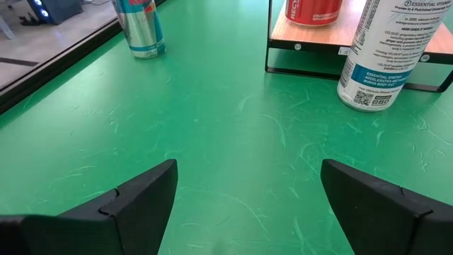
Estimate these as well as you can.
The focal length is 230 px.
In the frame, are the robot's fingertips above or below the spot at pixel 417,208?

Above.

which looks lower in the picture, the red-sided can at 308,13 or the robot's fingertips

The robot's fingertips.

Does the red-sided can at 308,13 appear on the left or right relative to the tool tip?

Right.

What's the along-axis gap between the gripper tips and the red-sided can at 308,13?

21.2 centimeters.

